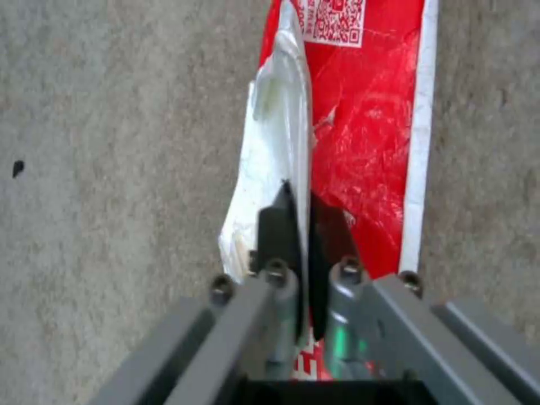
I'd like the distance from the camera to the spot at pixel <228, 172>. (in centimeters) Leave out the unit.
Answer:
15.9
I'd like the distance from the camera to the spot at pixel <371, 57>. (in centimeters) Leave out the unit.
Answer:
13.0
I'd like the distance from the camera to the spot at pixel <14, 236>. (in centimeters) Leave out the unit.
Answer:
20.1
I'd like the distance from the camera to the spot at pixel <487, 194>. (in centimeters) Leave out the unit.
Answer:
12.8
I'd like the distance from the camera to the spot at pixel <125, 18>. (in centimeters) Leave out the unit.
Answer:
17.1
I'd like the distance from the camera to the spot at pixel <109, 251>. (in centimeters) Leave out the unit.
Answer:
18.2
